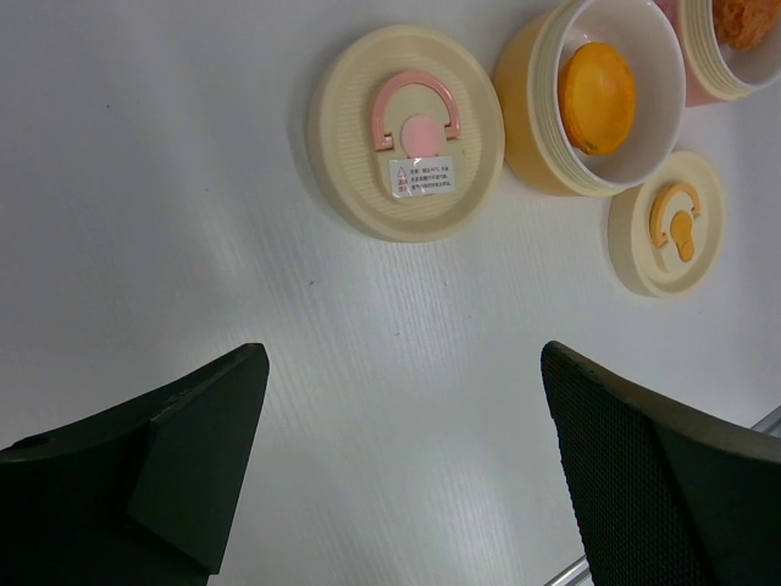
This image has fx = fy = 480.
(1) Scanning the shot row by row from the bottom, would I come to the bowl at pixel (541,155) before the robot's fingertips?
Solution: No.
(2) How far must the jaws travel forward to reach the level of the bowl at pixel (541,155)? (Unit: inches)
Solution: 6 inches.
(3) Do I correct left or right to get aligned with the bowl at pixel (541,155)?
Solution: Right.
